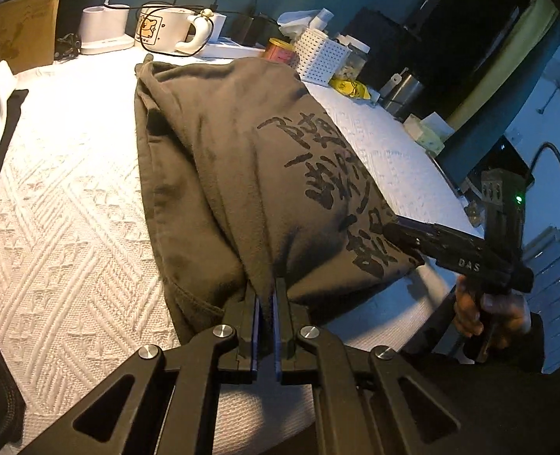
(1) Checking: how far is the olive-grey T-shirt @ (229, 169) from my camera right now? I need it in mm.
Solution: That's 150mm.
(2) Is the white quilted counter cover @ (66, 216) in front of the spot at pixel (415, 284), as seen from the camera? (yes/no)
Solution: Yes
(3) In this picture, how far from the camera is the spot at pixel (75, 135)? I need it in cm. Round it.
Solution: 14cm or so.
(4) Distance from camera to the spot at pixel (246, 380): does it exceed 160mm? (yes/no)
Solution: No
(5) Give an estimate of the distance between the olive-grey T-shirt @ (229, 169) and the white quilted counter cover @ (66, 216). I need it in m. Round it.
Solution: 0.12m
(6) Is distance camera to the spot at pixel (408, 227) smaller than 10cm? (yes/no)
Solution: No
